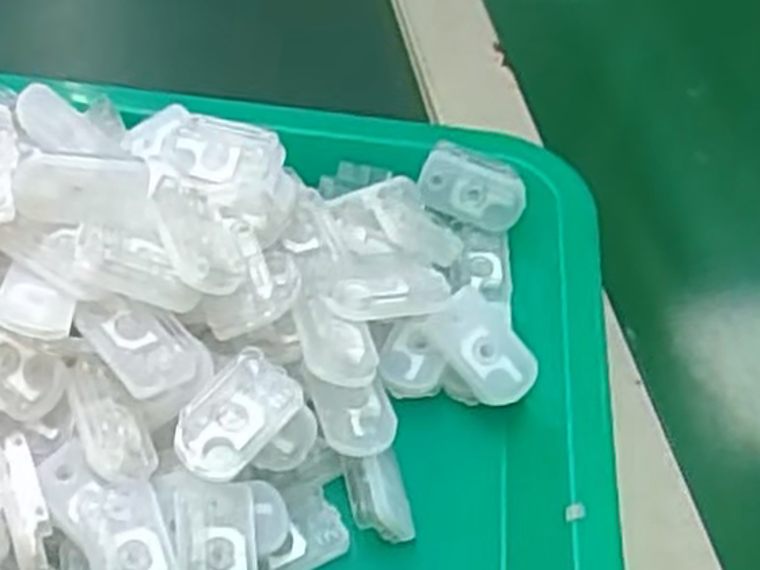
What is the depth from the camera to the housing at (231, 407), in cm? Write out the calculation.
Edge pixels: (283, 367), (187, 469)
True span across the view ≈ 3.8 cm
Apparent span = √((283 - 187)² + (469 - 367)²) = 140 px
Focal length ≈ 1030 px
Depth = focal length · true span / apparent span = 1030 · 3.8 / 140 = 28.0 cm
